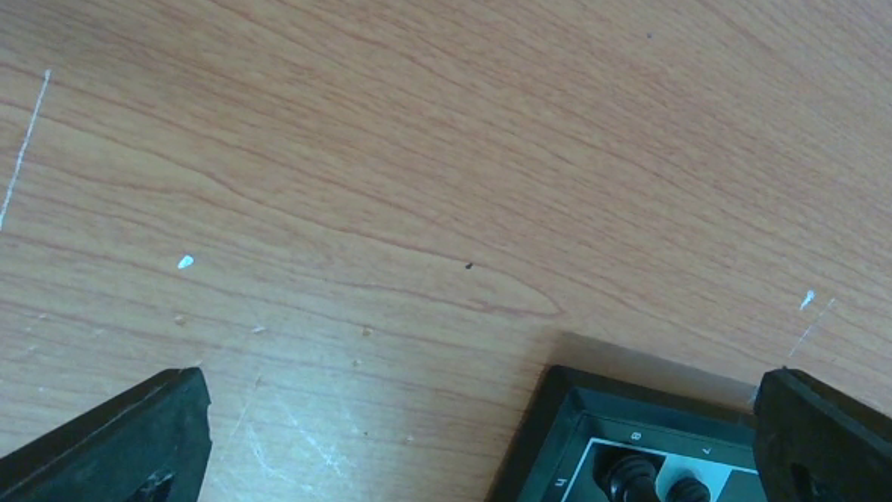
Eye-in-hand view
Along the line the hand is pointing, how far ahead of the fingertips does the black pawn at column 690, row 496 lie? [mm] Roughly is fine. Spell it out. Sixty-three millimetres
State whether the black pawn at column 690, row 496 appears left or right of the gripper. Right
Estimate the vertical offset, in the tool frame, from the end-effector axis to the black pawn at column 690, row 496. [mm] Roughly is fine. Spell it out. Down by one hundred one millimetres
